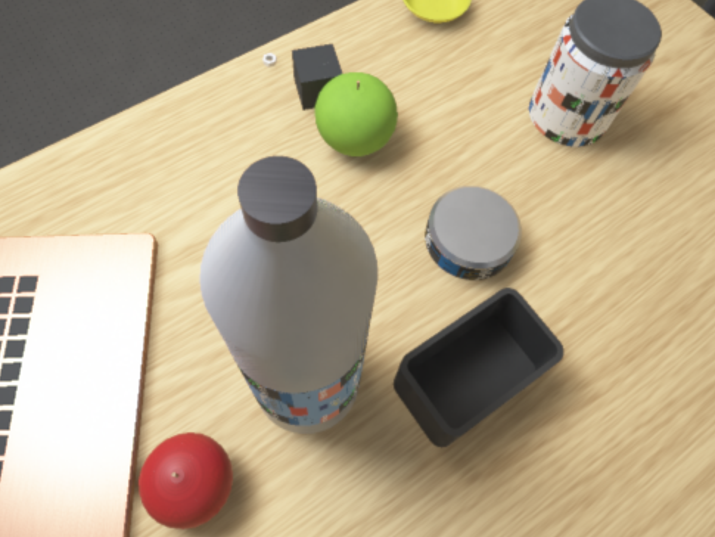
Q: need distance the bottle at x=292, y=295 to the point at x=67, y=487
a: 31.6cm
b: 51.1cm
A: a
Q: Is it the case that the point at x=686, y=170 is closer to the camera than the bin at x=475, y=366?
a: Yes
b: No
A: b
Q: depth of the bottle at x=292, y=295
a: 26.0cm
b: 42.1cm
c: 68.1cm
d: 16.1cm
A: a
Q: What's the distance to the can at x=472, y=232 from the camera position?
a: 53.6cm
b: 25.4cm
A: a
